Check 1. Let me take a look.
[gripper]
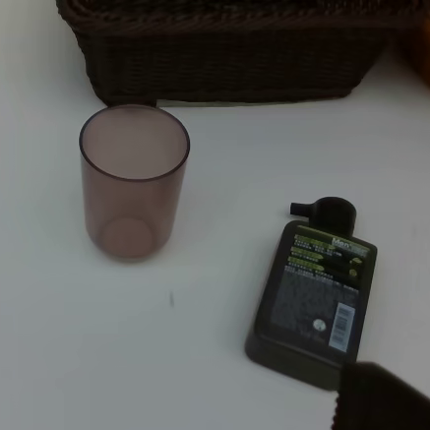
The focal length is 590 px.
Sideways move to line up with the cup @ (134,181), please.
0.001 m to the left
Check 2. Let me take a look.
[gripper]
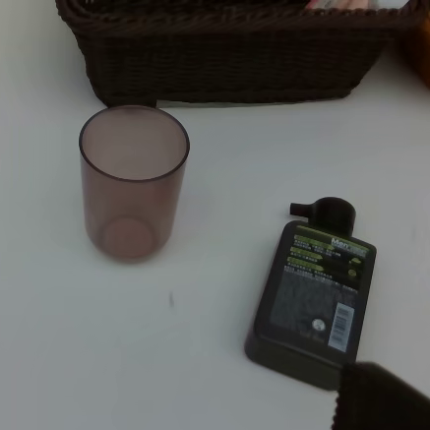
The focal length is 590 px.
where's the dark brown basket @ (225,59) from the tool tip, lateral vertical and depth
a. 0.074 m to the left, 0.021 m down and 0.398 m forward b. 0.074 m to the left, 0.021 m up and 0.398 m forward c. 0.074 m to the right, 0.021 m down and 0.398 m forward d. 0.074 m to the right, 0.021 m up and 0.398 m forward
d. 0.074 m to the right, 0.021 m up and 0.398 m forward
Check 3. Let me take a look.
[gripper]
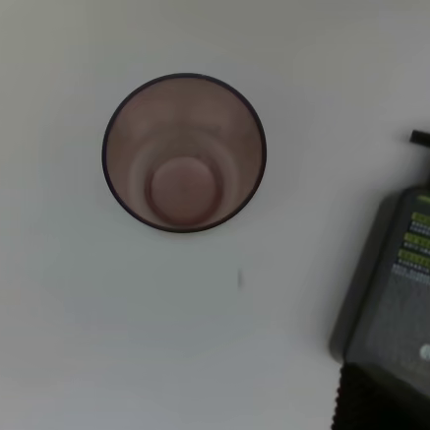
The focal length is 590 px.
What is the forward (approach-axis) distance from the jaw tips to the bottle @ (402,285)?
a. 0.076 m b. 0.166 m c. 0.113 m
b. 0.166 m
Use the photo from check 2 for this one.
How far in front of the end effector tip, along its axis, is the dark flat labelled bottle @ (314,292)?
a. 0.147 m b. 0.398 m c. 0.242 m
c. 0.242 m
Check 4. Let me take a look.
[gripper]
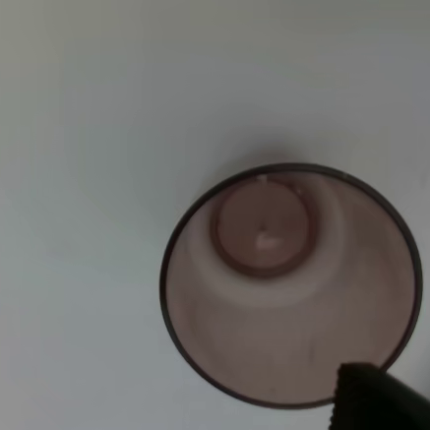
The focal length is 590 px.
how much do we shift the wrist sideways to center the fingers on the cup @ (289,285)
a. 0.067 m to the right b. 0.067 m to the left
a. 0.067 m to the right
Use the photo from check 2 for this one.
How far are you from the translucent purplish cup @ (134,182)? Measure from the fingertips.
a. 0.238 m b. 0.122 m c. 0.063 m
a. 0.238 m
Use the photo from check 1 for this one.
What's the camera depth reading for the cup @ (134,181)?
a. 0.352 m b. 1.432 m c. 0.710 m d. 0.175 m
a. 0.352 m
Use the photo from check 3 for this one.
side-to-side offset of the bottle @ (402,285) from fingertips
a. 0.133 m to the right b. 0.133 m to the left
a. 0.133 m to the right
